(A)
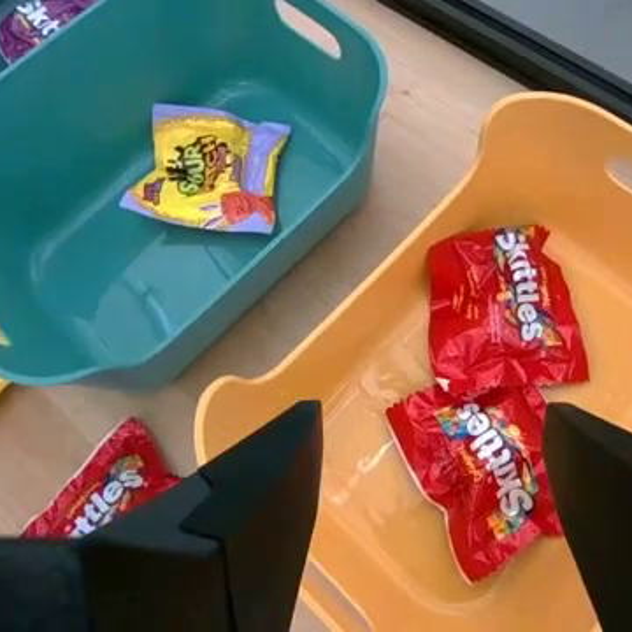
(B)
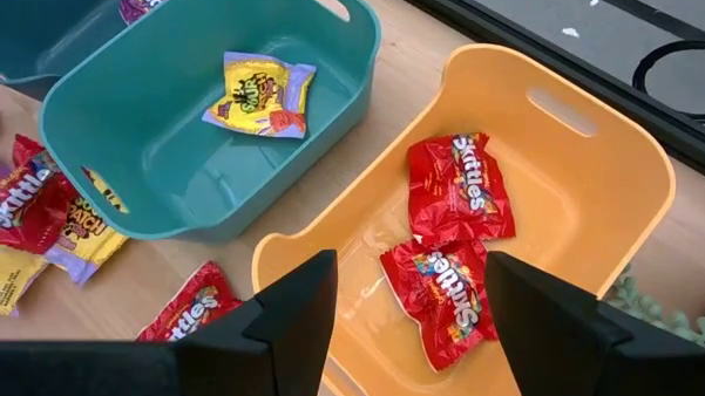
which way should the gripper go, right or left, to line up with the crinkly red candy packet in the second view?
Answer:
left
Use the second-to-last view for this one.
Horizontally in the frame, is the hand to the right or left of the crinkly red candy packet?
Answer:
right
